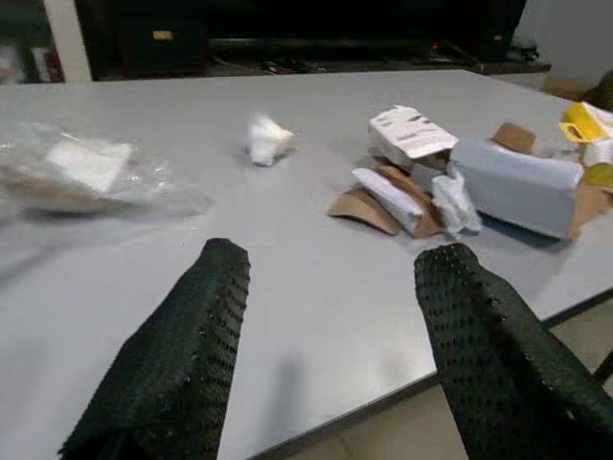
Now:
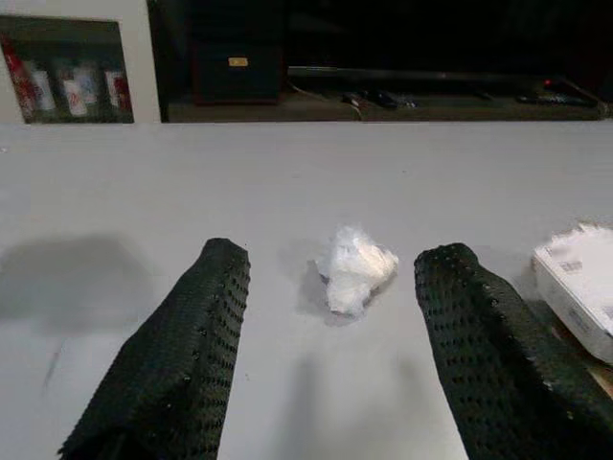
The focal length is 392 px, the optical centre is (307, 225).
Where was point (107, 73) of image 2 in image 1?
[34, 49]
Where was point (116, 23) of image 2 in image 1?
[42, 3]
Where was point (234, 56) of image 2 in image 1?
[158, 29]
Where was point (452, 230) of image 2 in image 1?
[333, 129]
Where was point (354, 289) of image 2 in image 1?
[263, 148]
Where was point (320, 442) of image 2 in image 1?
[247, 207]
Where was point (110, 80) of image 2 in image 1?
[38, 55]
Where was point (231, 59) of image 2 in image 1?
[155, 32]
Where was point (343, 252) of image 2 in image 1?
[254, 127]
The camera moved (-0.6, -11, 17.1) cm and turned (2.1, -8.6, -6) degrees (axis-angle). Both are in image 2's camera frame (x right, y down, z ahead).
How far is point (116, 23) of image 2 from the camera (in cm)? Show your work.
Match in image 1: (42, 3)
Lens distortion: small
Corrected for the turn = (42, 3) rotated by (-2.1, 8.6, 6) degrees = (145, 17)
Parallax in x = 145 - 116 = 29 px
Pixels from centre = 145 - 307 = -162 px
Depth = (focal length × move right - pixels from centre × move ahead) / parallax = (392 × (-0.6) - (-162) × 17.1) / 29 = (-235.2 - (-2770.2)) / 29 = 2535 / 29 = 87.4 cm
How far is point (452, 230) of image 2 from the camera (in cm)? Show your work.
Match in image 1: (333, 129)
Lens distortion: small
Corrected for the turn = (333, 129) rotated by (-2.1, 8.6, 6) degrees = (402, 148)
Parallax in y = 148 - 230 = -82 px
Pixels from centre = 148 - 225 = -77 px
Depth = (focal length × move down - pixels from centre × move ahead) / parallax = (392 × (-11) - (-77) × 17.1) / (-82) = (-4312 - (-1316.7)) / (-82) = -2995.3 / (-82) = 36.5 cm
